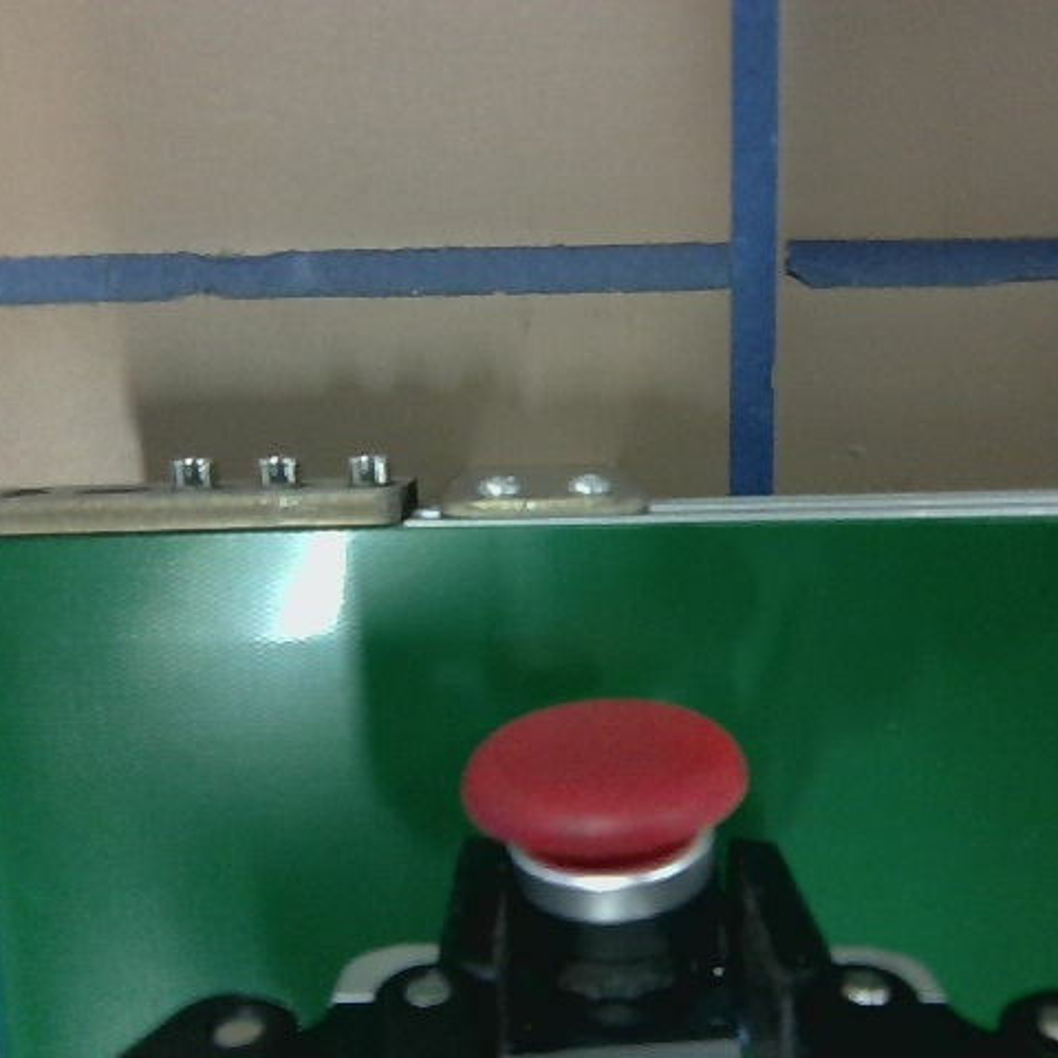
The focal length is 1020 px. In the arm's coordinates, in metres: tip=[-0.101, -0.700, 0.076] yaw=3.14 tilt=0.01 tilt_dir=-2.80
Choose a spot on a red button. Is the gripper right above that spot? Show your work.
Red button: pixel (609, 783)
Where the gripper would land: (634, 899)
Error right in the picture ≈ -0.004 m
Error up in the picture ≈ 0.024 m
Picture right, in the arm's axes = (cos(yaw), sin(yaw)) = (cos(3.14), sin(3.14)) = (-1.000, 0.002)
Picture up, in the arm's axes = (-sin(yaw), cos(yaw)) = (-0.002, -1.000)
Move = error right · picture right + error up · picture up = -0.004 · (-1.000, 0.002) + 0.024 · (-0.002, -1.000) = (0.004, -0.024) m
New position = tip + move = (-0.101, -0.700) + (0.004, -0.024) = (-0.097, -0.724) m
Length of the move = √(0.004² + (-0.024)²) = 0.024 m
Lined up (within 0.02 m)? 0.024 ≥ 0.02, so no
